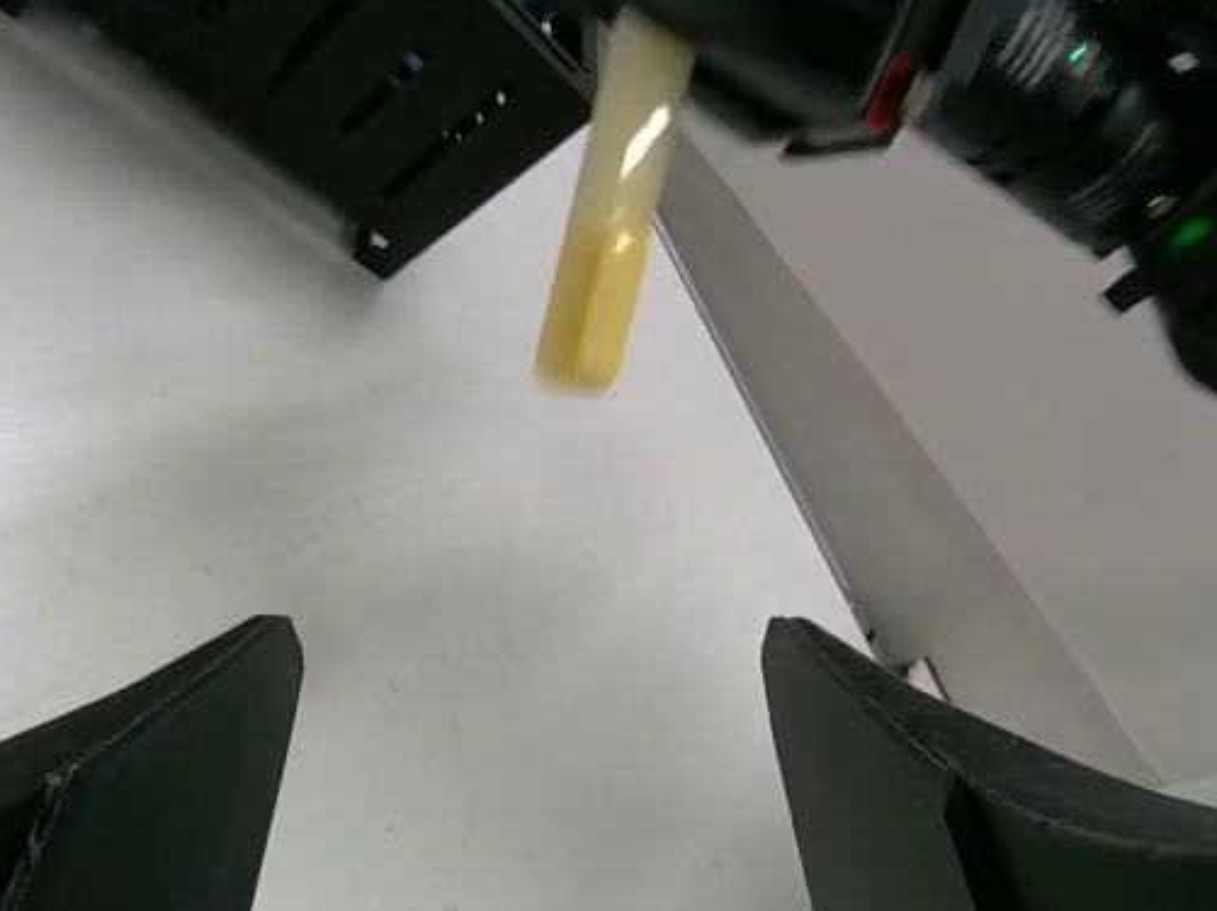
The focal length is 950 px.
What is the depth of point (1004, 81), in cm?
26.2
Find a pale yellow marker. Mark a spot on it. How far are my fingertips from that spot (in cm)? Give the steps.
Where the fingertips would meet: at (528, 635), depth ≈ 14.9 cm
Pale yellow marker: at (647, 66), depth ≈ 23.8 cm
Forward = object depth − fingertip depth = 23.8 − 14.9 = 8.9 cm
Right of the fingertips ≈ 2.6 cm
Down from the fingertips ≈ -13.3 cm
Straight-line distance = √(forward² + right² + down²) = √(8.9² + 2.6² + (-13.3)²) = 16.2 cm
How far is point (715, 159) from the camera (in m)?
0.74
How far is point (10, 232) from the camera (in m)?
0.30
